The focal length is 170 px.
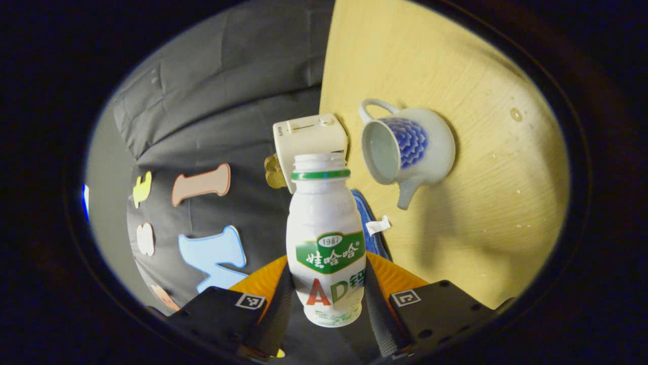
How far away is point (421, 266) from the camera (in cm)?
18.2

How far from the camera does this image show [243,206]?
424 mm

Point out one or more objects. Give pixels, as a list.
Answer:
- counter (505, 213)
- teapot (410, 149)

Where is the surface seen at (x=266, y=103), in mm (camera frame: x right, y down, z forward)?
(-189, -302, 441)

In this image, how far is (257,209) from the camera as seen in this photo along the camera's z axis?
434mm

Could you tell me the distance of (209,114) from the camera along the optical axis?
401mm

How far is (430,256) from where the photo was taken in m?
0.17

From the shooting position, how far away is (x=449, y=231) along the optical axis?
0.13 m

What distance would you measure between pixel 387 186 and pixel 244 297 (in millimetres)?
240

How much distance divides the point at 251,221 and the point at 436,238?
442 mm

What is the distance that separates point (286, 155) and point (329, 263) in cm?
26.7

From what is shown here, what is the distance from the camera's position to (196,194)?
15.30 inches

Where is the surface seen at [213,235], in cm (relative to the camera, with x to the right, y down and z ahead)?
(-33.9, 17.8, 39.2)

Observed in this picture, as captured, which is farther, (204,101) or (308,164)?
(204,101)

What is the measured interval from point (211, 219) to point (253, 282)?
433mm

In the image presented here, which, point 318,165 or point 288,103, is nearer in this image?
point 318,165

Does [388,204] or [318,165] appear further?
[388,204]

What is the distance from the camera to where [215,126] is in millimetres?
406
